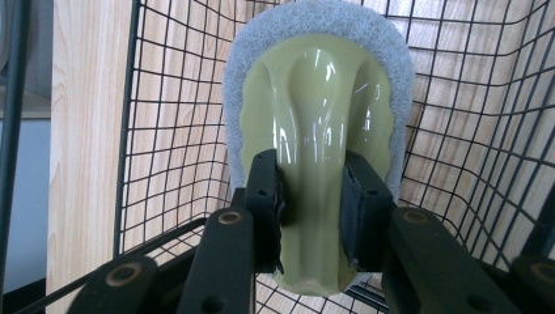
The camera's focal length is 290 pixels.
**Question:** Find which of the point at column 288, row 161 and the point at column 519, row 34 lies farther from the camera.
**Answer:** point at column 519, row 34

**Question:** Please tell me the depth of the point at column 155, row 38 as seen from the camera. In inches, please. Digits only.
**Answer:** 8.5

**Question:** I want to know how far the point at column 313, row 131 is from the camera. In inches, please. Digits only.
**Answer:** 3.5

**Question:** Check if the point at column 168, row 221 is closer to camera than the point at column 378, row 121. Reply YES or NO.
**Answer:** NO

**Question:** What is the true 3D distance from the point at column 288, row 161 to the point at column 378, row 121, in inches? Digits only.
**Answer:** 1.6

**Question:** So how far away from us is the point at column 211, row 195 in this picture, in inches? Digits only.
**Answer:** 8.3

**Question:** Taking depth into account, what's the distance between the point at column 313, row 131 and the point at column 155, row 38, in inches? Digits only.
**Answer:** 7.2

